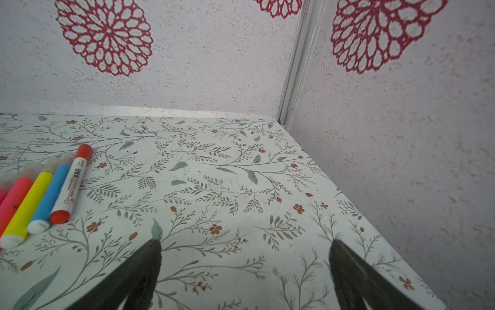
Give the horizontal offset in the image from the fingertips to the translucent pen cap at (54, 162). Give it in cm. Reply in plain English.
The left-right offset of the translucent pen cap at (54, 162) with respect to the end effector is 27.8 centimetres left.
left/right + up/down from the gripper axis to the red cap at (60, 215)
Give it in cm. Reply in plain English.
To center the red cap at (60, 215) on the tool axis, the gripper moves 20.5 centimetres left and 6.0 centimetres down.
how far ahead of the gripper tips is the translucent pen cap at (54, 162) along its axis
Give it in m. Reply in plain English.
Looking down the gripper's axis, the fingertips are behind the translucent pen cap at (54, 162) by 0.160 metres.
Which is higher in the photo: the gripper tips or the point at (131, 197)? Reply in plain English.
The point at (131, 197) is higher in the photo.
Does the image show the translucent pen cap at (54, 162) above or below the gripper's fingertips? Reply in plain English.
In the image, the translucent pen cap at (54, 162) is above the gripper's fingertips.
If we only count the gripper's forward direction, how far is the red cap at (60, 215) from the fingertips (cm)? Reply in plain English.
In the gripper's forward direction, the gap from the tips to the red cap at (60, 215) measures 8.2 centimetres.
